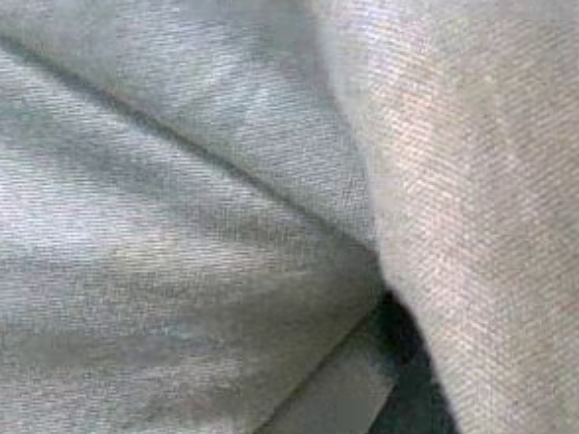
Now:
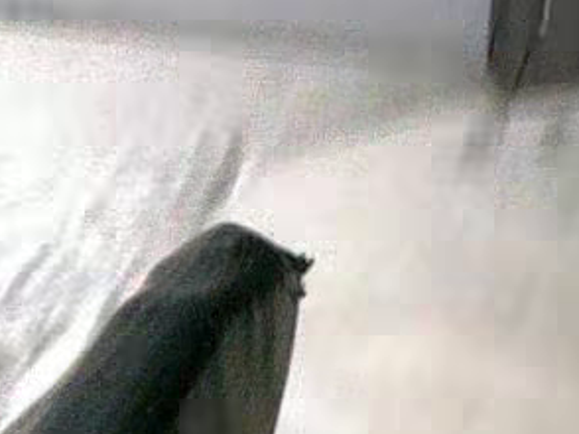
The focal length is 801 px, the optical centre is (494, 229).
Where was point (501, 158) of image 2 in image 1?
out of view
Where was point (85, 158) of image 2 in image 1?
out of view
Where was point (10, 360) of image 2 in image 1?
out of view
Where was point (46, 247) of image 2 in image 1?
out of view
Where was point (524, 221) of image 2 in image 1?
out of view
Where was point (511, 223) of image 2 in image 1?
out of view
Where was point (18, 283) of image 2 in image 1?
out of view
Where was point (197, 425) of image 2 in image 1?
on the gripper
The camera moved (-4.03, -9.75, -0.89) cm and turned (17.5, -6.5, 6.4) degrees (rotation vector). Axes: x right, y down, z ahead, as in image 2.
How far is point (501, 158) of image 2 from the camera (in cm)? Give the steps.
In image 1: out of view, so can't triangulate
Depth by eye ≈ 46.7 cm
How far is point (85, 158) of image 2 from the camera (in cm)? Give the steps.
In image 1: out of view, so can't triangulate
Depth by eye ≈ 85.1 cm
